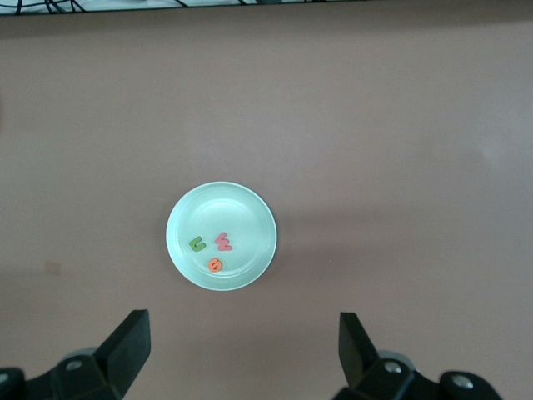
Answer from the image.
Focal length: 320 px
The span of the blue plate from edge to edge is 0.20 m.
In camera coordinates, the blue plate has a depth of 0.60 m.
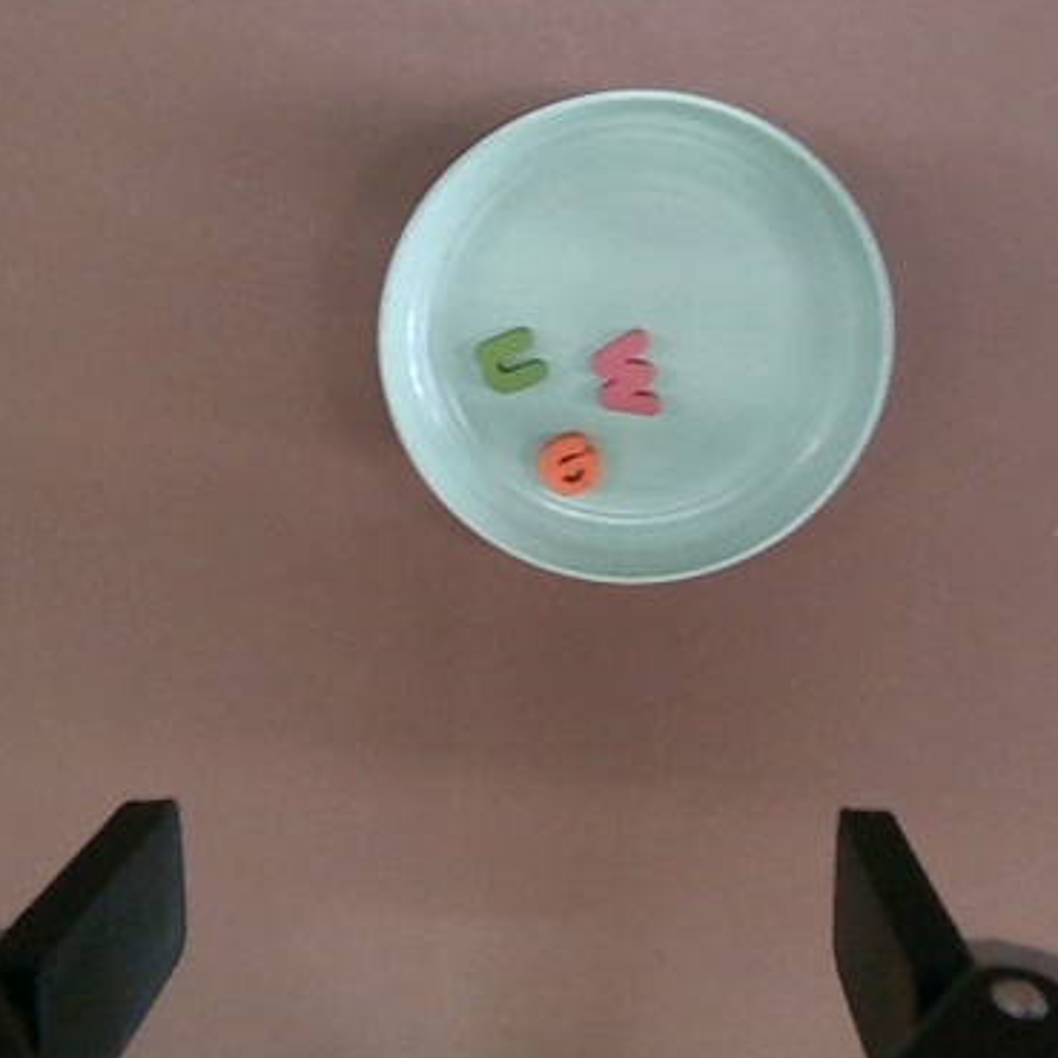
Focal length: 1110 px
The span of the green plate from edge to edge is 0.20 m.
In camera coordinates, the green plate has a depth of 0.44 m.
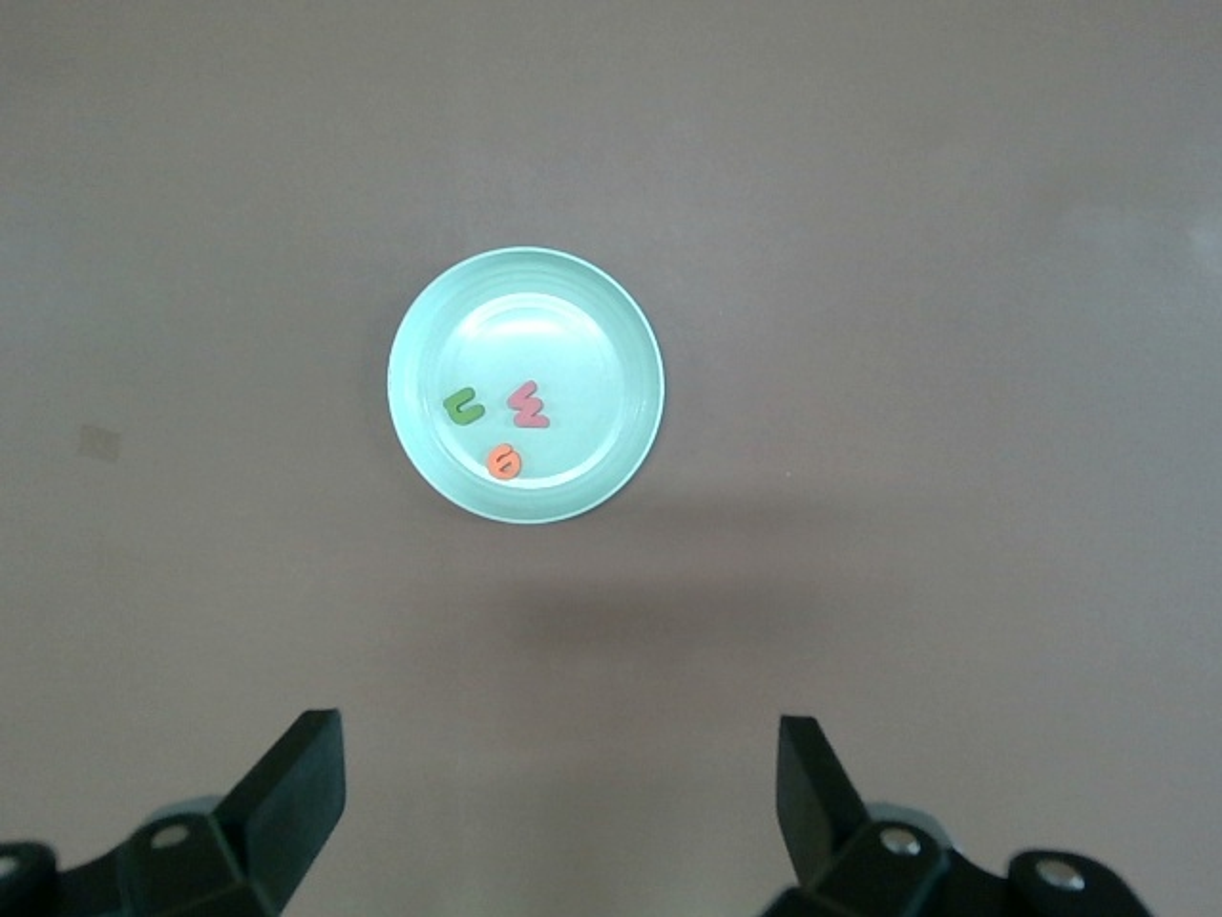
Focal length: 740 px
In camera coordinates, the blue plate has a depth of 0.55 m.
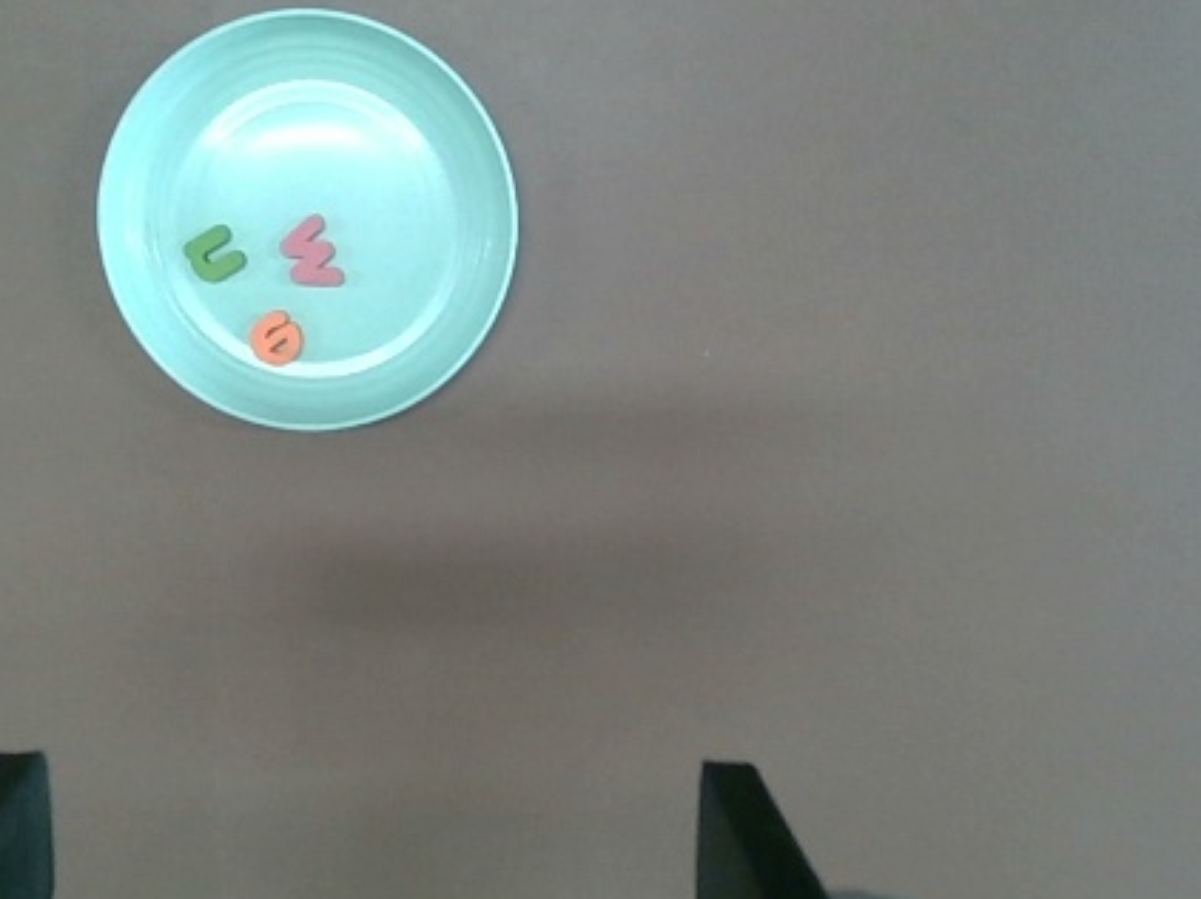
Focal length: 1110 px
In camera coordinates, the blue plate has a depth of 0.54 m.
